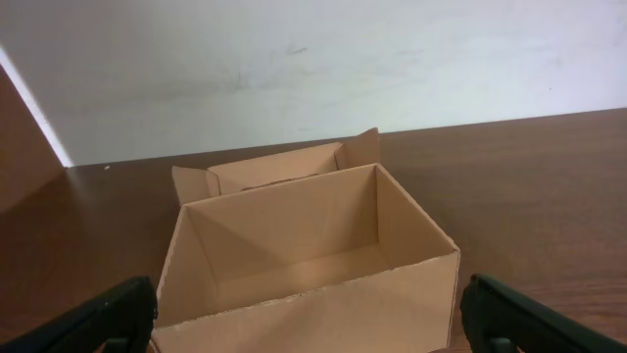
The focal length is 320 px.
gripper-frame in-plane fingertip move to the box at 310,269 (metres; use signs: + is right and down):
-0.01, 0.16
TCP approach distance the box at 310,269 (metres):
0.19
